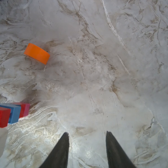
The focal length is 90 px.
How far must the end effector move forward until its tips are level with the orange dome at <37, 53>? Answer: Around 7.8 inches.
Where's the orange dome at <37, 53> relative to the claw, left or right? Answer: Left.
